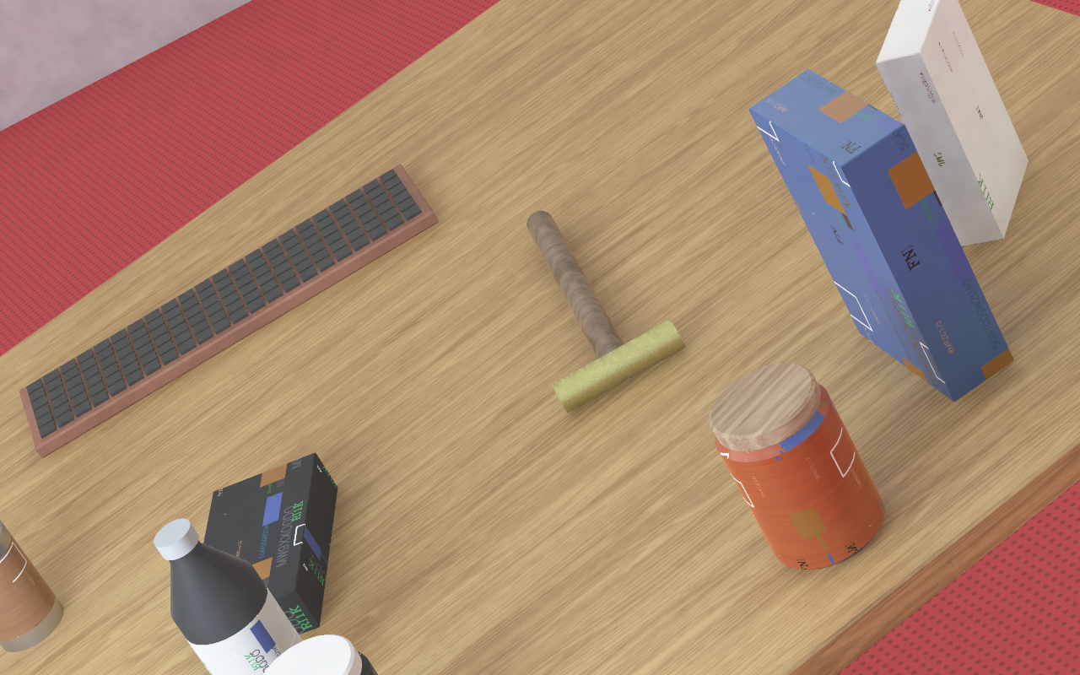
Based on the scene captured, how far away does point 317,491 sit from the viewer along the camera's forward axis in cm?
233.0

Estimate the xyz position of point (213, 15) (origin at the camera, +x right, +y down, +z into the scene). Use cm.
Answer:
(-67.0, -66.1, 582.5)

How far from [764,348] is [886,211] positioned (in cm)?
27.9

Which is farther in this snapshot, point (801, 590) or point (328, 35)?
point (328, 35)

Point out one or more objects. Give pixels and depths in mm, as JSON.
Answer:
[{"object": "box", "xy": [953, 116], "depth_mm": 2173}, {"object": "bottle", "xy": [222, 605], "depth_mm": 2039}]

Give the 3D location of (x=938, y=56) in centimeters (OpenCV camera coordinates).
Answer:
(30.5, -21.4, 216.6)

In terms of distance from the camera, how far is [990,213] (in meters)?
2.212

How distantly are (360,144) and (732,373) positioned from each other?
0.757m

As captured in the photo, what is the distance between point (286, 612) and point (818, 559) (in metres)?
0.460

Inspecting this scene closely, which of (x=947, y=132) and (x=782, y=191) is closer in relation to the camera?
(x=947, y=132)

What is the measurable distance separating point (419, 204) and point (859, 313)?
63.9 cm

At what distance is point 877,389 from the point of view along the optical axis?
7.023 ft

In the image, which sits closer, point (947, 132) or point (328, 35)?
point (947, 132)

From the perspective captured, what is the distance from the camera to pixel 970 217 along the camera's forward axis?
2220 millimetres

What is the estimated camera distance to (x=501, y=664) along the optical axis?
2.080 meters

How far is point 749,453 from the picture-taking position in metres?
1.946

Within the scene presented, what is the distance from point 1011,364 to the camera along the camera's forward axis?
2.090m

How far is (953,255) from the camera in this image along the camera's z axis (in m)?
2.037
